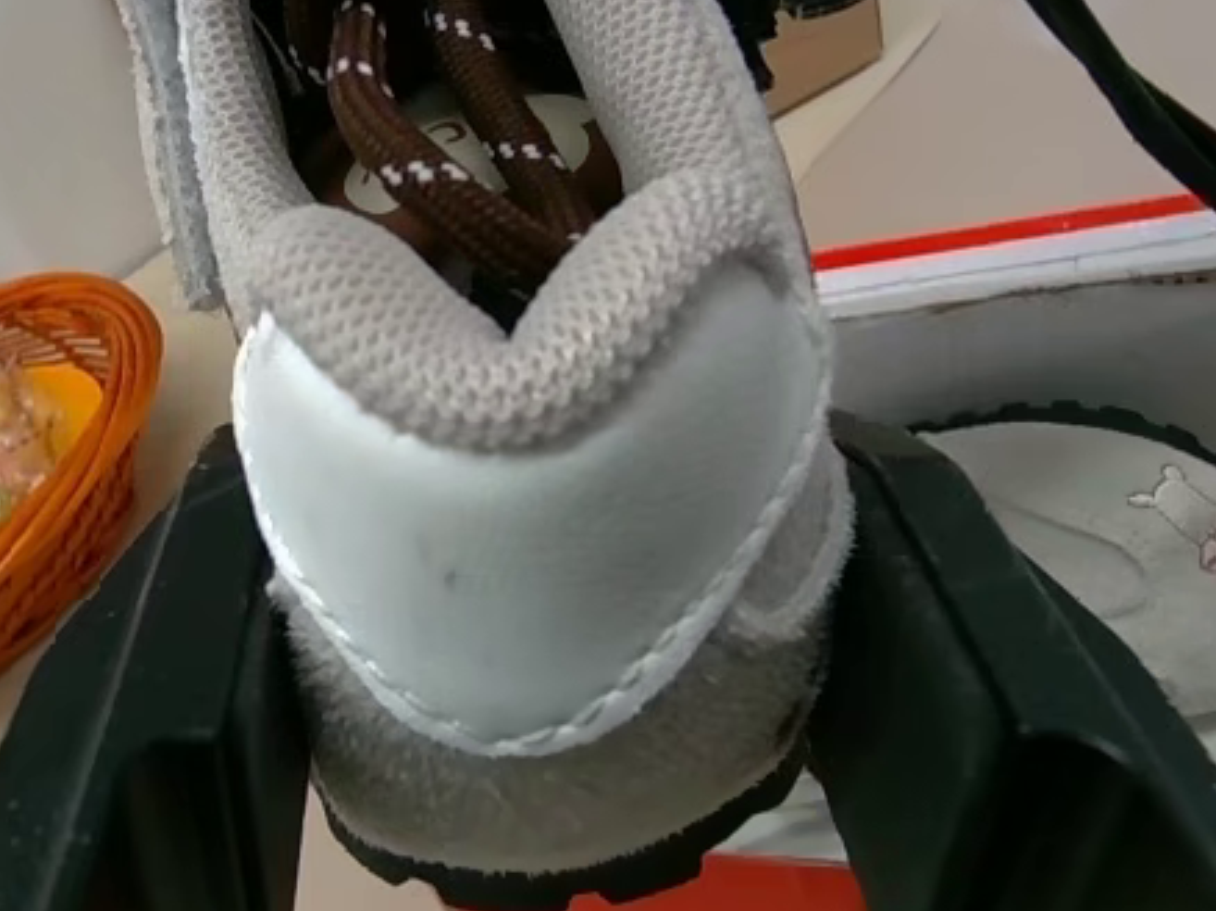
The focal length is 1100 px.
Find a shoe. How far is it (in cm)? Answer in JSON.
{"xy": [545, 473], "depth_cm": 5.7}
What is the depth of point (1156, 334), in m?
0.259
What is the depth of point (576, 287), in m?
0.059
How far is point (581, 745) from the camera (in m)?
0.065
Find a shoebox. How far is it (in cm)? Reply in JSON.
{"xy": [1136, 306], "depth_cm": 25.8}
